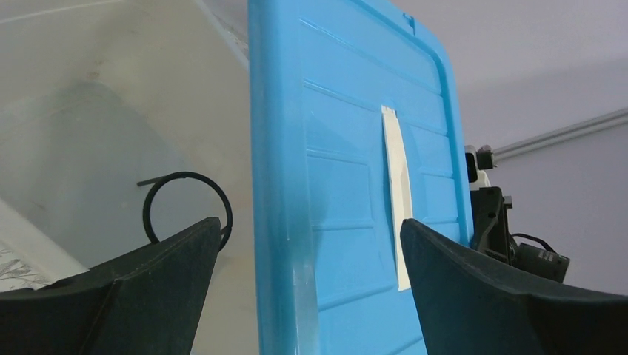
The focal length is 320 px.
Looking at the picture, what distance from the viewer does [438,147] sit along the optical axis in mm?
291

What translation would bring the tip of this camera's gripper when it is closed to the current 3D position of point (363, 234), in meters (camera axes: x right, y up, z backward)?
(0.033, -0.015, -0.054)

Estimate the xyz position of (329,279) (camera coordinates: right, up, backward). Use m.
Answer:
(0.008, -0.055, -0.178)

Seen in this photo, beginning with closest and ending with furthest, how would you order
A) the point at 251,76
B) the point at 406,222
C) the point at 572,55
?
the point at 406,222 < the point at 251,76 < the point at 572,55

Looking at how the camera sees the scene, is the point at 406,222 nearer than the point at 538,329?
No

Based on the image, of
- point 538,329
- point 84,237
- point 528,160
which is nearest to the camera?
point 538,329

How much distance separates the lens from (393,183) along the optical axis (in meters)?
0.230

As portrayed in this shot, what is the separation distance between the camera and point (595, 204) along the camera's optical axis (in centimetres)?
75.0

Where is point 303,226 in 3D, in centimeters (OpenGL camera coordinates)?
(-0.6, -2.3, -16.4)

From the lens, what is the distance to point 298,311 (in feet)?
0.494

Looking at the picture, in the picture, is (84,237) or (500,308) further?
(84,237)

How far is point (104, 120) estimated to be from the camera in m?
0.368

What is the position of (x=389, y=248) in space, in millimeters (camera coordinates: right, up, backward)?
(50, -46, -218)

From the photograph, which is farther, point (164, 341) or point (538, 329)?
point (164, 341)

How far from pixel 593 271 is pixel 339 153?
83.4 centimetres

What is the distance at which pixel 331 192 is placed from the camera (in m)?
0.190

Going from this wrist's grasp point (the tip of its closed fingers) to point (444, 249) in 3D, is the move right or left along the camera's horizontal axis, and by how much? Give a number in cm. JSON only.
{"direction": "right", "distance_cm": 4.3}

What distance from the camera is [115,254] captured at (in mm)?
341

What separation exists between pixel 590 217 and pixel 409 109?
766 millimetres

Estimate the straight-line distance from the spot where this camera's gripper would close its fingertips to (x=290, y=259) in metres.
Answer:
0.022

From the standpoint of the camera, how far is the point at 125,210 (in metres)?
0.360

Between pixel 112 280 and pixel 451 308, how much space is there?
92 mm

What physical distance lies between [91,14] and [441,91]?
0.334 metres

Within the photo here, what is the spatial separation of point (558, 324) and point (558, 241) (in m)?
0.922

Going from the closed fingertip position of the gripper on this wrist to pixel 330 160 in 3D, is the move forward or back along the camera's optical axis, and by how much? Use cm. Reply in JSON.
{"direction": "forward", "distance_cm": 4.6}

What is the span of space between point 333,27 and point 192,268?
181 millimetres

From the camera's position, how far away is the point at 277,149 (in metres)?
0.162
